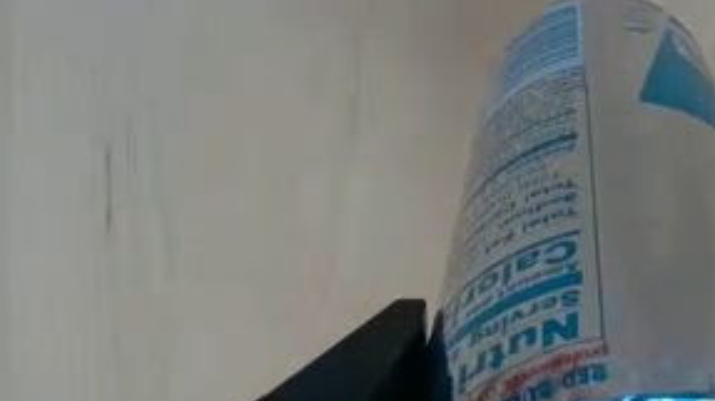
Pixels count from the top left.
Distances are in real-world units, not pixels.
spatial distance point (399, 394) to point (616, 232): 0.027m
distance camera to point (1, 232): 0.255m
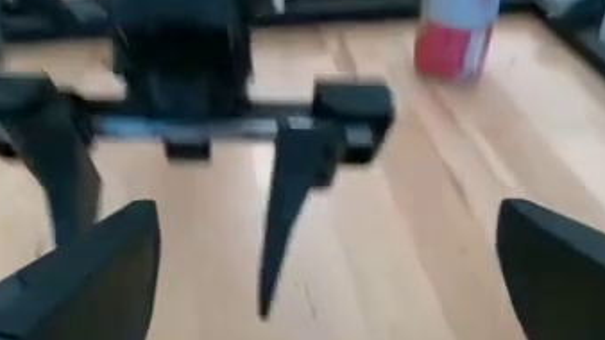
spatial distance point (149, 229) to point (530, 13): 0.640m
distance camera to point (246, 127): 0.250m
